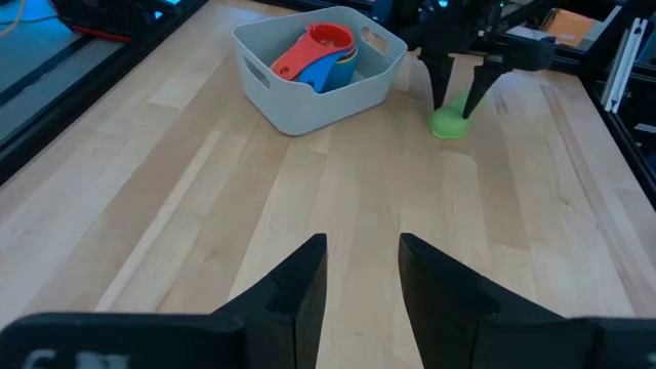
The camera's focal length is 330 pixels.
The pale grey basket at (x=299, y=109) appears at a camera distance of 38 cm.
The TCP, moving up or down in the tool frame to center on the pale grey basket at (x=299, y=109), needs to go 1 cm up.
For the fingers to line up with the pale grey basket at (x=299, y=109), the hand should shift 5 cm left.
